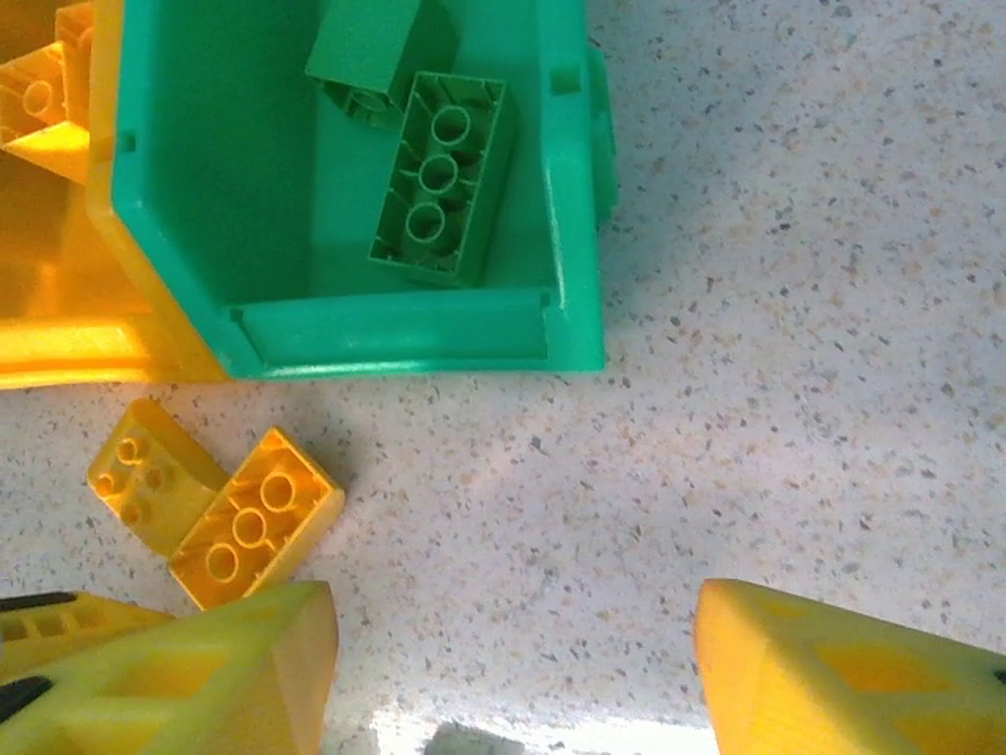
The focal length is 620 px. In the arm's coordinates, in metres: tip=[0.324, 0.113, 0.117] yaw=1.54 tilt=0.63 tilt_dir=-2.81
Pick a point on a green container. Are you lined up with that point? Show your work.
Green container: at (393, 327)
Spot straight below the gripper: (599, 533)
Offset right in the image ≈ -0.051 m
Offset up in the image ≈ 0.061 m
Image right, in the arm's axes = (cos(yaw), sin(yaw)) = (cos(1.54), sin(1.54)) = (0.031, 1.000)
Image up, in the arm's axes = (-sin(yaw), cos(yaw)) = (-1.000, 0.031)
Move = offset right * image right + offset up * image up = -0.051 * (0.031, 1.000) + 0.061 * (-1.000, 0.031) = (-0.063, -0.049) m
Goal = tip + move = (0.324, 0.113) + (-0.063, -0.049) = (0.261, 0.064) m
Length of the move = sqrt((-0.063)^2 + (-0.049)^2) = 0.080 m
Lined up (within 0.02 m)? 0.080 >= 0.02, so no
